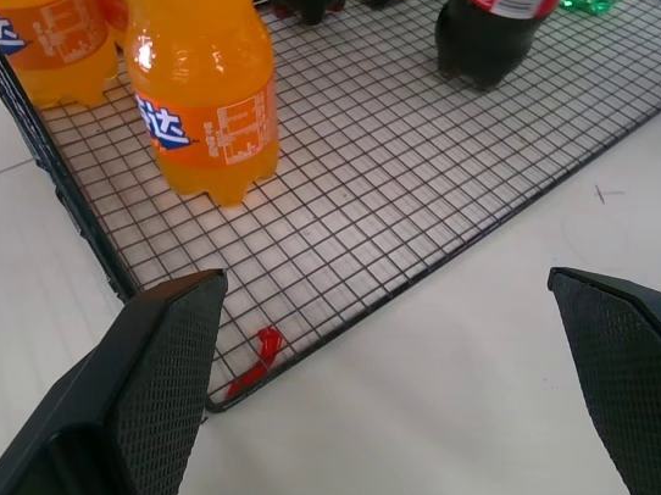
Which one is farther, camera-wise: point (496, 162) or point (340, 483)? point (496, 162)
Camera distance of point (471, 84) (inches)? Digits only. 12.4
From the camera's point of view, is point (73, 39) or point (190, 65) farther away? point (73, 39)
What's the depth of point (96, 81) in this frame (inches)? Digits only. 11.1
